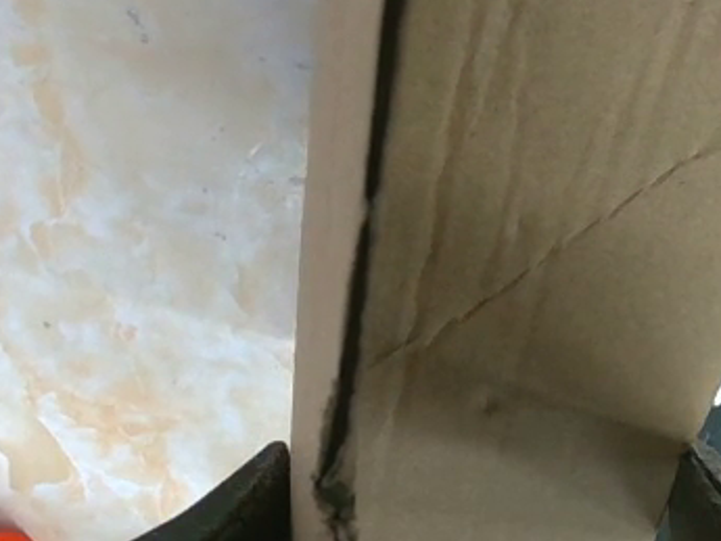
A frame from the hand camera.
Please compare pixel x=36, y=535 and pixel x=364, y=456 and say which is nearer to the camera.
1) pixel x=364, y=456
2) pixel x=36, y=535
1) pixel x=364, y=456
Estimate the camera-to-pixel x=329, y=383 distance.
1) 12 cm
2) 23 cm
1) 12 cm
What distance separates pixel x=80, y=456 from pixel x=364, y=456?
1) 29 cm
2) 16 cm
1) 29 cm
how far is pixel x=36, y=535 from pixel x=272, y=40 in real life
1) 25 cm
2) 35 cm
1) 25 cm
